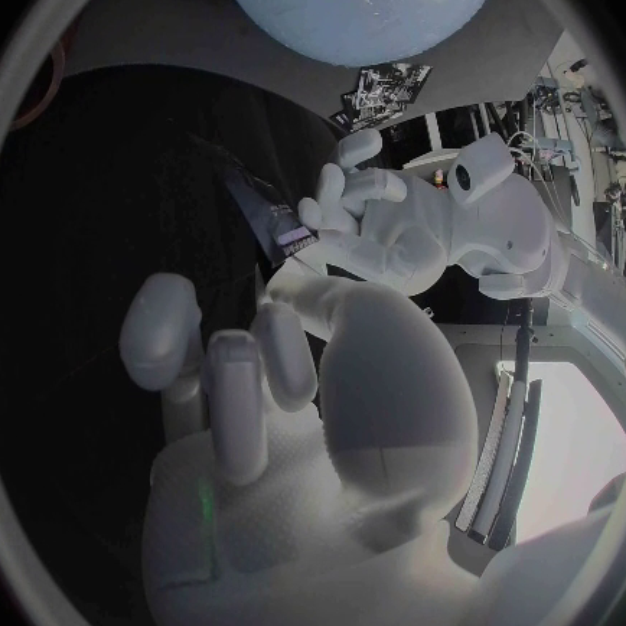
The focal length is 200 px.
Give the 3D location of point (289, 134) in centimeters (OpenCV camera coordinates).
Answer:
(-11.3, -68.7, 78.0)

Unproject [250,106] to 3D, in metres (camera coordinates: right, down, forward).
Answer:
(-0.253, -0.676, 0.592)

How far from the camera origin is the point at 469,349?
2.018m

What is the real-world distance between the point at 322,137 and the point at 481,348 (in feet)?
8.534

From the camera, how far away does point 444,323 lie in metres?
2.638

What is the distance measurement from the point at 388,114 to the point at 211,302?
70.3cm

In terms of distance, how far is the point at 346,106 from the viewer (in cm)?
37.8

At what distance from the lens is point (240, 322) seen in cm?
63.8

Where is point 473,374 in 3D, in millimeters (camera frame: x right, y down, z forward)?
(1807, 549, 1701)

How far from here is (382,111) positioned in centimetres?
41.2

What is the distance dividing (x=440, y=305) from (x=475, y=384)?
127.0 centimetres

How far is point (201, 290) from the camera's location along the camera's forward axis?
20.55 inches

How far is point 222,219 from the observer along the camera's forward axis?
563mm

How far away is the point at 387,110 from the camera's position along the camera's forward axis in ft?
1.326

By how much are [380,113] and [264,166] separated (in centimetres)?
46.7

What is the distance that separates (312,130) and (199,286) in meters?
0.939

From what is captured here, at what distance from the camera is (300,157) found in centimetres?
85.4

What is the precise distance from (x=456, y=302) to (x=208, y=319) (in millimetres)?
3077
